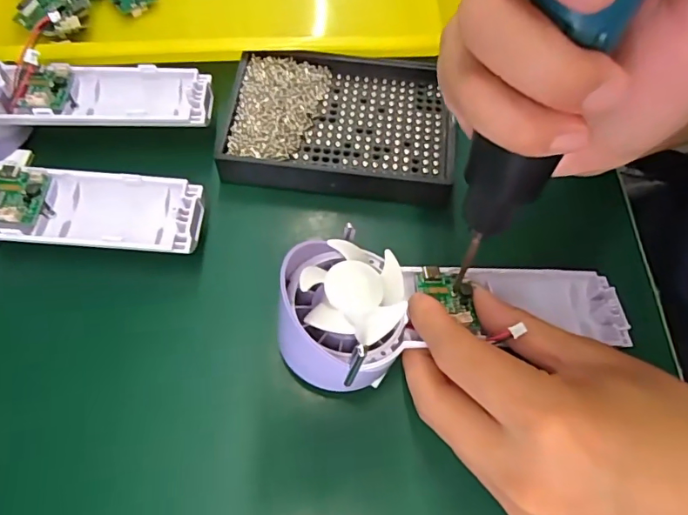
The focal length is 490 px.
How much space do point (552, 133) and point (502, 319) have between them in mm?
99

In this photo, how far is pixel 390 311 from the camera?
209 millimetres

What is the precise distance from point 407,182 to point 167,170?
146mm

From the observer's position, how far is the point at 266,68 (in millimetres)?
304

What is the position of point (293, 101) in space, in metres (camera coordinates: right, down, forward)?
(-0.031, -0.096, 0.300)

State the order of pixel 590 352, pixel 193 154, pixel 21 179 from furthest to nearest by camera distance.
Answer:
pixel 193 154, pixel 21 179, pixel 590 352

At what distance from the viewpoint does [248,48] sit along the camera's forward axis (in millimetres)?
304

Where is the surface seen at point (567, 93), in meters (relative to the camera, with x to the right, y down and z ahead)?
(0.063, -0.046, 0.137)

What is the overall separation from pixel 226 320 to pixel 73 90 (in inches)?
9.29

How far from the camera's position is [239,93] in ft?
0.973

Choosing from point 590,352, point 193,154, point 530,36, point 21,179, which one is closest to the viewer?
point 530,36

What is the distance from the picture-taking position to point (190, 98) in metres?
0.283

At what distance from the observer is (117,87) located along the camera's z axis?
0.294 m

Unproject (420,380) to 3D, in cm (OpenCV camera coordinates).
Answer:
(3.4, 5.4, 21.5)

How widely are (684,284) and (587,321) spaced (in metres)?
0.104

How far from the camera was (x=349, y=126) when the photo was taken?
0.979ft

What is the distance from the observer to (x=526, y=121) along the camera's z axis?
14.7 centimetres

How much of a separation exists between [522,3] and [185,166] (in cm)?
21.8

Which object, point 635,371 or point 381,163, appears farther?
point 381,163

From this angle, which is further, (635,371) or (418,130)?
(418,130)

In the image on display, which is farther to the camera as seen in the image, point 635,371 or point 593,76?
point 635,371

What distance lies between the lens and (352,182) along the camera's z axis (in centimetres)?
27.9

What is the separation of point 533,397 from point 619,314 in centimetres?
11.8
